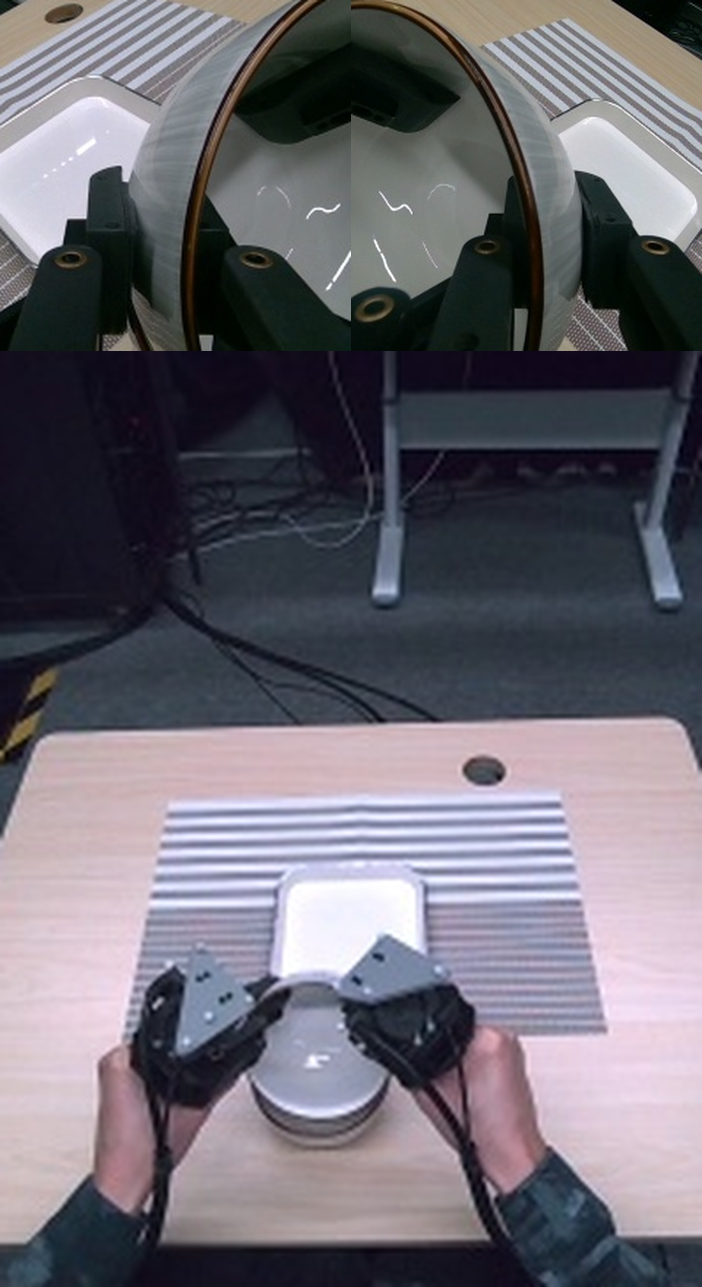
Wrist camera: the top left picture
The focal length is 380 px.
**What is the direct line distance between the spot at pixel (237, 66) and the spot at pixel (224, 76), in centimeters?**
That's roughly 0.3 cm.

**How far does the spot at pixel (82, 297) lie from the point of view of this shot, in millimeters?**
Roughly 60 mm.

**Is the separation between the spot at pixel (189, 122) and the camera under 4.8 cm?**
No

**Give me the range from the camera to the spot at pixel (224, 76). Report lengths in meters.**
0.081 m from the camera.

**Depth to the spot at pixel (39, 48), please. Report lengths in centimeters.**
The camera is 41.2 cm from the spot at pixel (39, 48).

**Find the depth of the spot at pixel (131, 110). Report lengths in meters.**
The spot at pixel (131, 110) sits about 0.320 m away.

